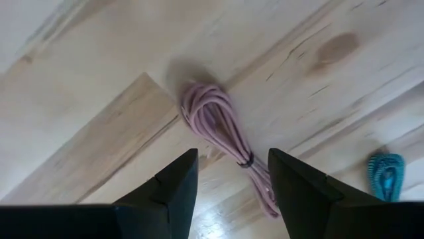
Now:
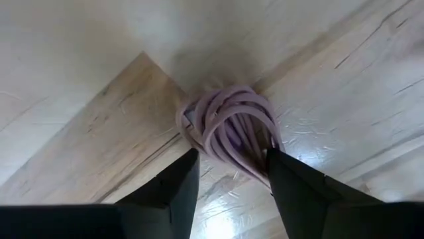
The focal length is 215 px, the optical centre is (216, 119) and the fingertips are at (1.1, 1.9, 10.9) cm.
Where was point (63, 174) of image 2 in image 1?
[85, 155]
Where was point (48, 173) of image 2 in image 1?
[78, 154]
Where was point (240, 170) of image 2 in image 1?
[216, 145]
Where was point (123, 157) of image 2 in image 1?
[129, 141]
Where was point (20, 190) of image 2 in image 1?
[55, 167]
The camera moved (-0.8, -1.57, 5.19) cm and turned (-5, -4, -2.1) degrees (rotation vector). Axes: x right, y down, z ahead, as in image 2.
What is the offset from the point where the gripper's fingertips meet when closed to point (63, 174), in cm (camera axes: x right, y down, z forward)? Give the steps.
Match in image 1: (85, 155)
Lens distortion: small
With the camera's turn undone = (85, 155) rotated by (5, 4, 2.1) degrees = (105, 131)
Disparity in y = 131 − 174 = -43 px
Pixels from centre = 131 − 119 = 12 px
Depth = (focal length × move down − pixels from centre × move ahead) / disparity = (215 × (-1.57) − 12 × 5.19) / (-43) = (-337.55 − 62.28) / (-43) = -399.83 / (-43) = 9.3 cm
Right of the camera = (x − centre x) × depth / focal length = (63 − 216) × 9.3 / 215 = -6.6 cm
Down from the camera = (y − centre y) × depth / focal length = (174 − 119) × 9.3 / 215 = 2.4 cm
Offset = (right, down, depth) − fingertips = (-6.6, 2.4, 9.3) − (1.1, 1.9, 10.9) = (-7.7, 0.5, -1.6) cm
If I closed now, would that point be between the fingertips? no
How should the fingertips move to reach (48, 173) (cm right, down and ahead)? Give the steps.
Match in image 1: (78, 154)
Lens distortion: small
With the camera's turn undone = (78, 154) rotated by (5, 4, 2.1) degrees = (99, 129)
Disparity in x = 99 − 48 = 51 px
Pixels from centre = 99 − 216 = -117 px
Depth = (focal length × move right − pixels from centre × move ahead) / disparity = (215 × (-0.8) − (-117) × 5.19) / 51 = (-172 − (-607.23)) / 51 = 435.23 / 51 = 8.5 cm
Right of the camera = (x − centre x) × depth / focal length = (48 − 216) × 8.5 / 215 = -6.6 cm
Down from the camera = (y − centre y) × depth / focal length = (173 − 119) × 8.5 / 215 = 2.1 cm
Offset = (right, down, depth) − fingertips = (-6.6, 2.1, 8.5) − (1.1, 1.9, 10.9) = (-7.7, 0.2, -2.4) cm
If I closed now, would that point be between the fingertips? no
